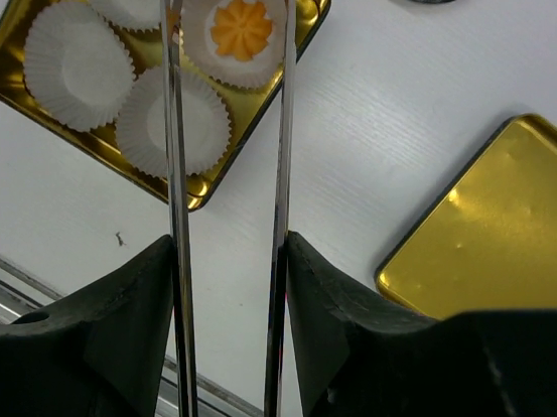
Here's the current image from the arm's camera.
To centre the white paper cup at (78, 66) in the next shot, should the wrist yaw right or left? left
Which way, right or left, should the robot turn its wrist to bring the white paper cup to the middle of the picture? left
